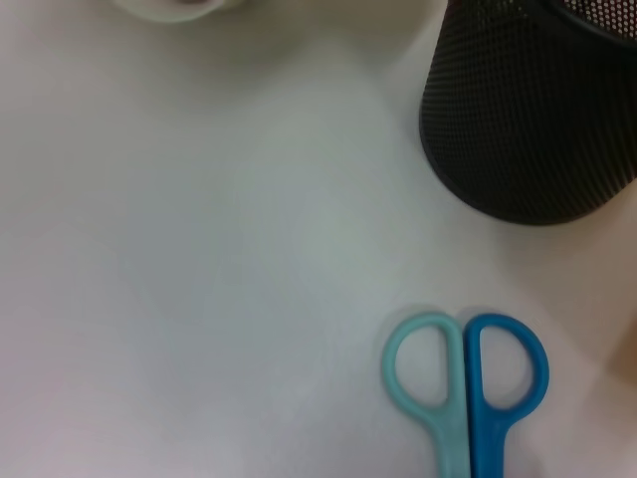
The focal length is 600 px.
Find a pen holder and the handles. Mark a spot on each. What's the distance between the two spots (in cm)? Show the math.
Pen holder: pixel (532, 111), depth ≈ 15.0 cm
Handles: pixel (471, 373), depth ≈ 19.3 cm
Difference across the image ≈ 7.5 cm
Depth difference = 19.3 - 15.0 = 4.3 cm
Total distance = √(difference across the image² + depth difference²) = √(7.5² + 4.3²) = 8.6 cm
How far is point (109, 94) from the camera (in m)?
0.228
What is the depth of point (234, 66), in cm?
23.0
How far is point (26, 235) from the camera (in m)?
0.212
